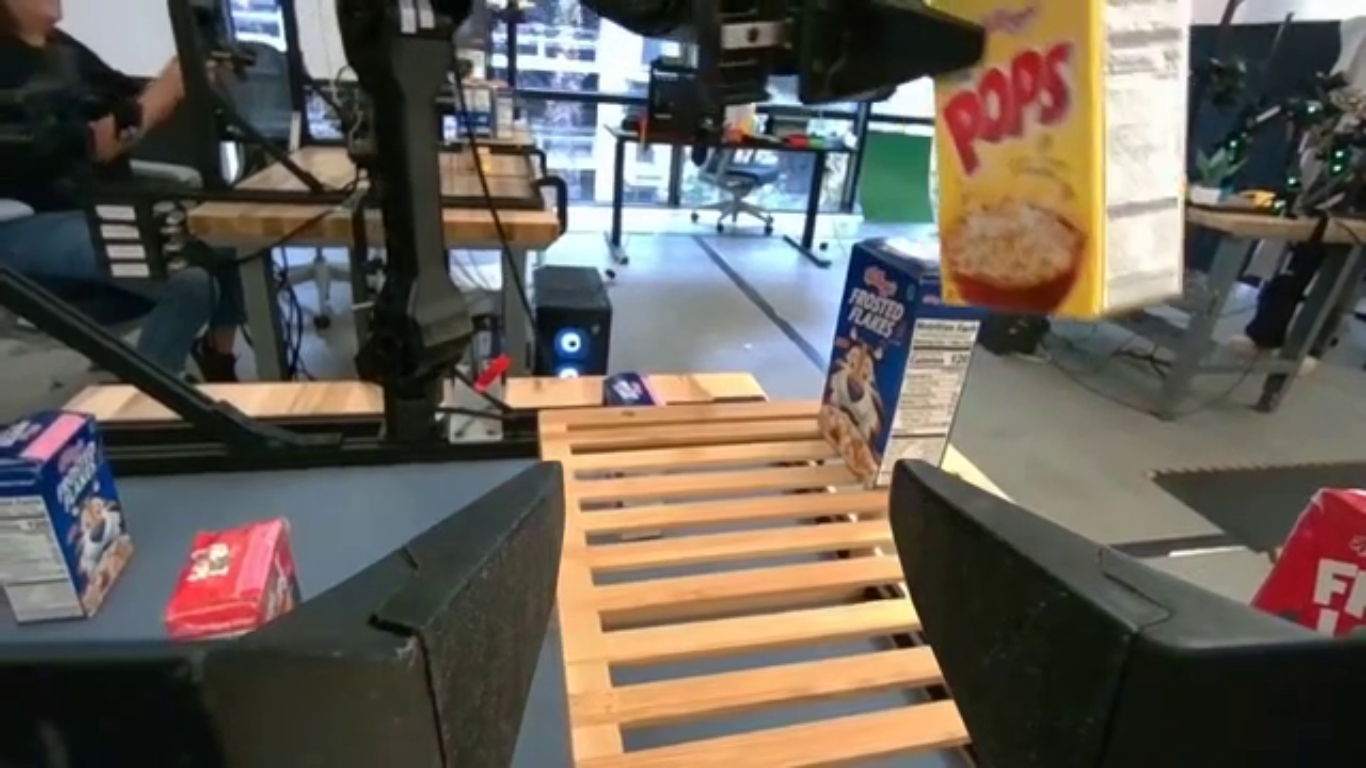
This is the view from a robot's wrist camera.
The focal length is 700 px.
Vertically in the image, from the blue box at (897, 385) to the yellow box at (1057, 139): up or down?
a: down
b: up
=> b: up
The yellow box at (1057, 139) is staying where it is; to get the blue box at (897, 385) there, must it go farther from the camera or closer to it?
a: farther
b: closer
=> b: closer
